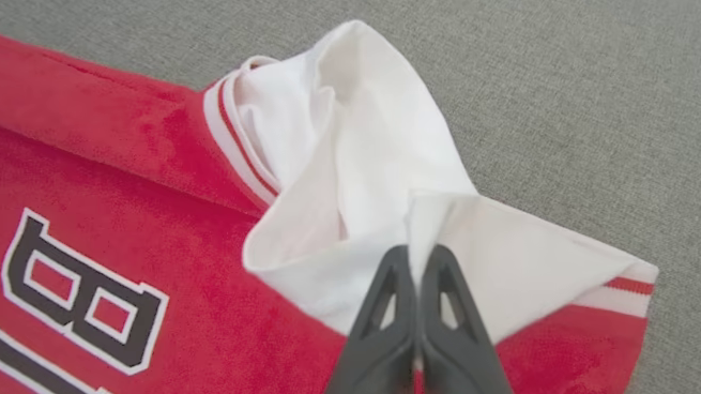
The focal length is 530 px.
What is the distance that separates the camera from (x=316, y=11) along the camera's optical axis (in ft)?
0.797

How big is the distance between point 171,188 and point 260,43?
0.253 feet

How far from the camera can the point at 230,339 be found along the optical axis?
0.553 feet

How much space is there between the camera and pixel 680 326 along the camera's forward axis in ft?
0.519

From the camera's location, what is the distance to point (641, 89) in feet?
0.698

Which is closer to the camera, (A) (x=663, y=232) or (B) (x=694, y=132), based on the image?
(A) (x=663, y=232)

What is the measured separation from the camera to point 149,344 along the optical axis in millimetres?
171

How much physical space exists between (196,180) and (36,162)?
0.212ft

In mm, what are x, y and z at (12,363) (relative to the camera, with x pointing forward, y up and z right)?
(174, -51, -102)

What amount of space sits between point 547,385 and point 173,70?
7.28 inches

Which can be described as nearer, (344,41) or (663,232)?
(344,41)

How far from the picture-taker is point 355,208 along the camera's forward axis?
13.1 centimetres

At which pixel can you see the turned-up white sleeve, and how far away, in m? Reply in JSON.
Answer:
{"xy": [351, 140], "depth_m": 0.137}

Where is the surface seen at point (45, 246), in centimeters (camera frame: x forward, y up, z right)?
(19.0, -1.7, -10.0)

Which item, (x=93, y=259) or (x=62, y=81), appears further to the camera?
(x=62, y=81)

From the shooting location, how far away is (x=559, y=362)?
0.480 ft

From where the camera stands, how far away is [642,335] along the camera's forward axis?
0.154 metres

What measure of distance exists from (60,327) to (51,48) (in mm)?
124
